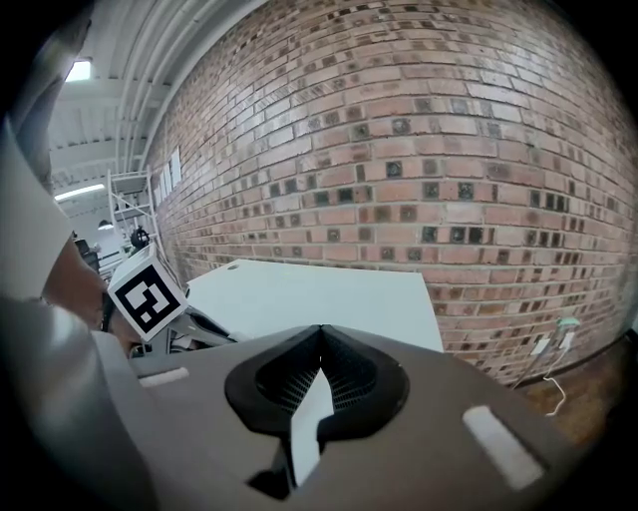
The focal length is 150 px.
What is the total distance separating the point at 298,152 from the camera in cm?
44.2

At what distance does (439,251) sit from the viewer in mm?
362

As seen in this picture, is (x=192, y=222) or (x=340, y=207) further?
(x=192, y=222)

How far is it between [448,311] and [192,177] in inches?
58.43

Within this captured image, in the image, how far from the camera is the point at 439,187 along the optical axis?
0.315 meters

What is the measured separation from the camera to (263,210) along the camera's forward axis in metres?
0.576

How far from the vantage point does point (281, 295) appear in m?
0.371

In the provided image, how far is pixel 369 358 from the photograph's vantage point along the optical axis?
0.062 m

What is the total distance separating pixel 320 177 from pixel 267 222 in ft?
0.925

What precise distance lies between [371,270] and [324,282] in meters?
0.153

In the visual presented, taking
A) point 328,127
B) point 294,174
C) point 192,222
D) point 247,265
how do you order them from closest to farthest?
1. point 328,127
2. point 294,174
3. point 247,265
4. point 192,222

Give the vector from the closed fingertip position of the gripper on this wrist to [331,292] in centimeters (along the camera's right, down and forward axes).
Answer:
(3.4, 4.6, 25.4)

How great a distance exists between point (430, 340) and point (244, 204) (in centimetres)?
75.2

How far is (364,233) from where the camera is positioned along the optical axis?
1.447 feet

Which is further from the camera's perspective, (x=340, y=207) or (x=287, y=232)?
(x=287, y=232)

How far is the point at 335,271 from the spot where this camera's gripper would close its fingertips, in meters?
0.371

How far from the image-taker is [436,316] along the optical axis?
1.356 ft

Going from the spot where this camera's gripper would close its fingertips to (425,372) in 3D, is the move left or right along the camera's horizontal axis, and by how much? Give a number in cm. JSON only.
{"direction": "right", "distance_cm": 5.1}

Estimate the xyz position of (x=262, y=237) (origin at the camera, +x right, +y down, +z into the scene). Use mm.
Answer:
(-250, -67, 623)

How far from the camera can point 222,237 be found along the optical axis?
0.761 metres

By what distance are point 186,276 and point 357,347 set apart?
197.9cm

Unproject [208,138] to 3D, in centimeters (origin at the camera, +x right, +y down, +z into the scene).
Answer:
(-61.7, -63.1, 59.5)

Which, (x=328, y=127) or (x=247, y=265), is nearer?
(x=328, y=127)

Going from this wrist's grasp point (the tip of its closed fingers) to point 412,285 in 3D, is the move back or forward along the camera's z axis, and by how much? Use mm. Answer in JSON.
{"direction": "forward", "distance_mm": 228}

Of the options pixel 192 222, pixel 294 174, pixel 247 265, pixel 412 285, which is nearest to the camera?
pixel 412 285

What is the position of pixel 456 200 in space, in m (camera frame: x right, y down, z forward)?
(0.356, -0.138, 0.304)

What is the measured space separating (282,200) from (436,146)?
508mm
